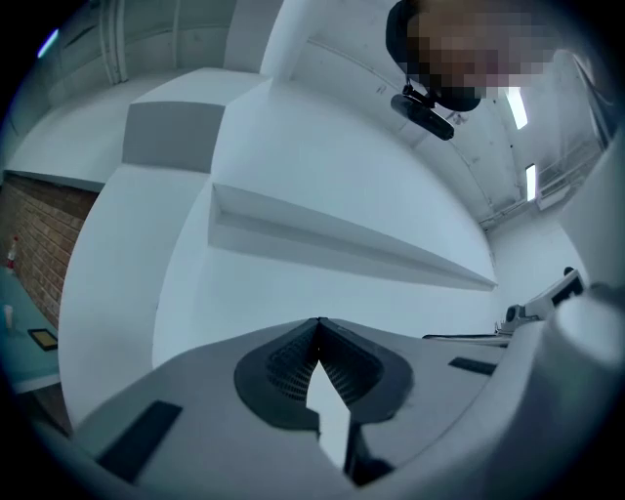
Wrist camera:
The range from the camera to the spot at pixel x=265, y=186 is 43 cm.
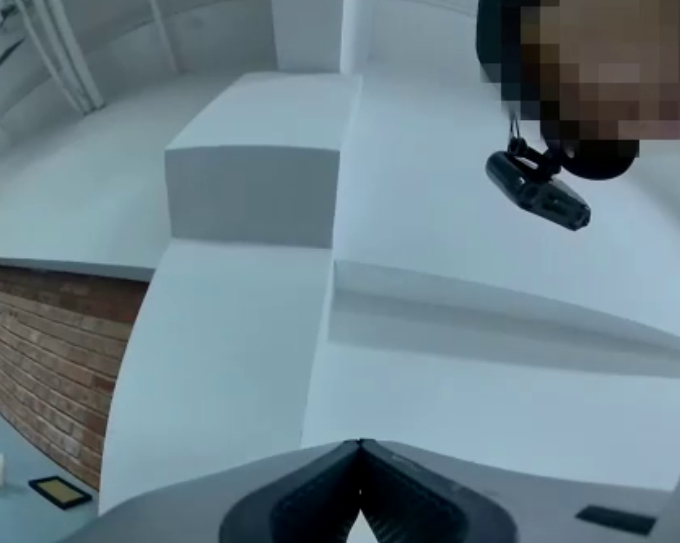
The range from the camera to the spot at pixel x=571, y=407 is 50 cm.
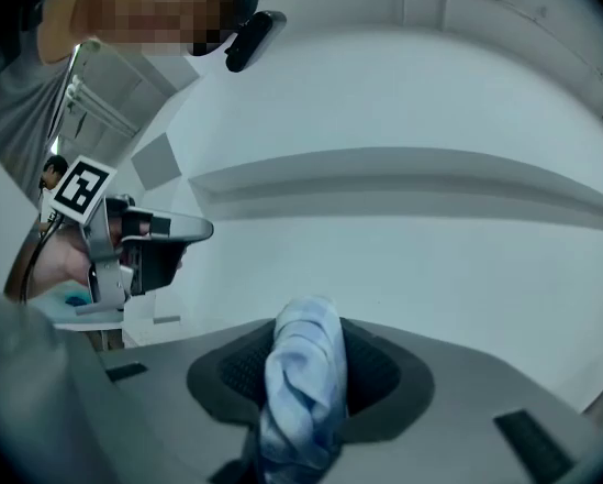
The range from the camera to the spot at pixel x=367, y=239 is 51 cm.
